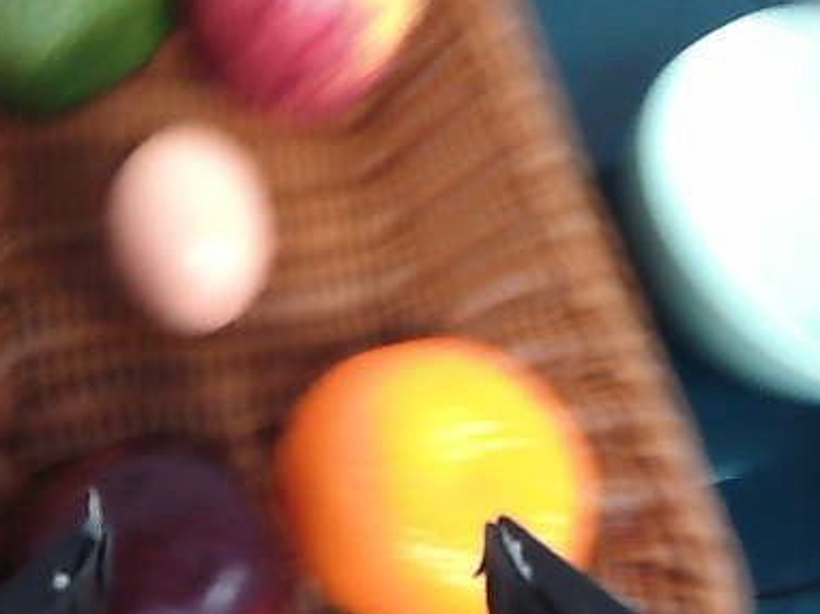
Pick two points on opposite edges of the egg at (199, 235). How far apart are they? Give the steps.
True span: about 5.2 cm
Opposite edges: (126, 161), (258, 294)
Span in pixels = sqrt((258 - 126)^2 + (294 - 161)^2) = 187 px
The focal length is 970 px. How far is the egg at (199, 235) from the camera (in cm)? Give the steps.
Distance = focal length * true span / span in pixels = 970 * 5.2 / 187 = 27.0 cm
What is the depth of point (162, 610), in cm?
20.6
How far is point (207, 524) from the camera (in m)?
0.215
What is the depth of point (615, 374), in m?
0.265
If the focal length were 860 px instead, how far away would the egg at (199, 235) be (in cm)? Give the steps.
Distance = focal length * true span / span in pixels = 860 * 5.2 / 187 = 23.9 cm
